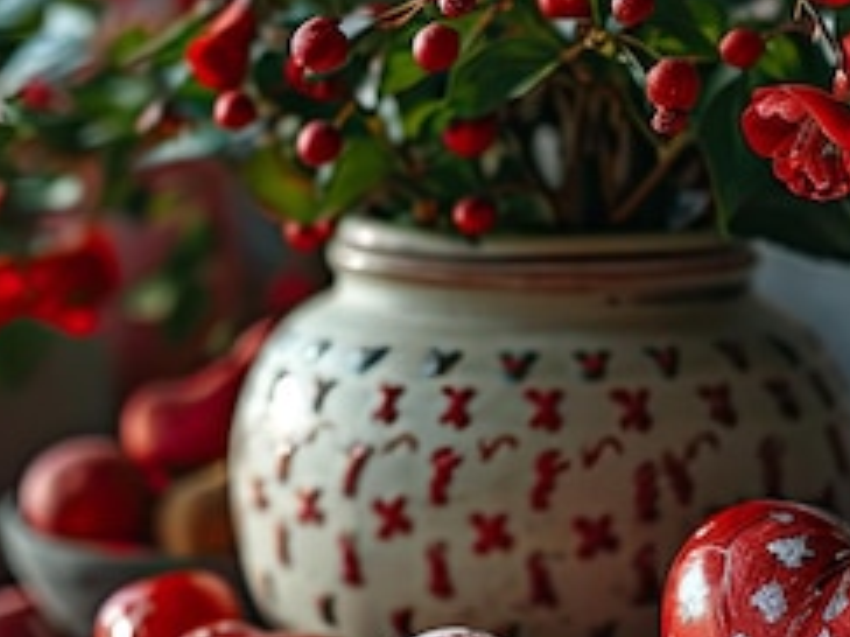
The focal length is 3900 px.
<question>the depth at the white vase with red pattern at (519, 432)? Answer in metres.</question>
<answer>It's about 1.035 m away.</answer>
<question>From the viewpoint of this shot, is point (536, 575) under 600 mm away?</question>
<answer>Nope.</answer>
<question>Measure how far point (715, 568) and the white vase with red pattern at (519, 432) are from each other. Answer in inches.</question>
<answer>The distance is about 3.3 in.</answer>
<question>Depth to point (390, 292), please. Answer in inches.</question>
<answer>It's roughly 42.1 in from the lens.</answer>
